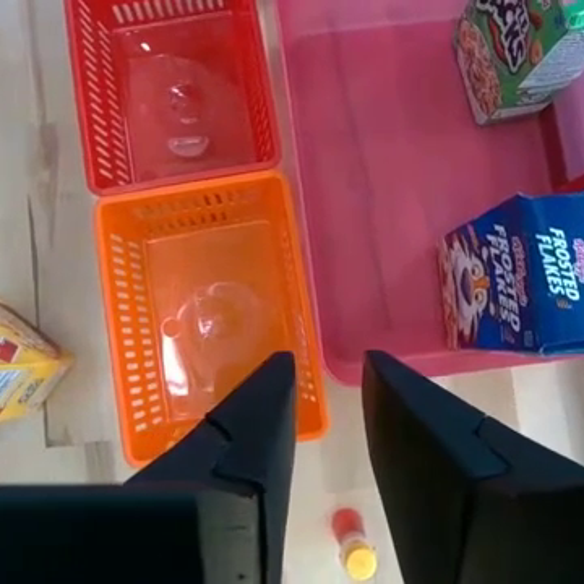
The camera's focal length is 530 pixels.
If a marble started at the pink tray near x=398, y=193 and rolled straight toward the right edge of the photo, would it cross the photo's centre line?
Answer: no
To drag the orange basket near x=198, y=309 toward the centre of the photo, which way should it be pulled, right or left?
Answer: right
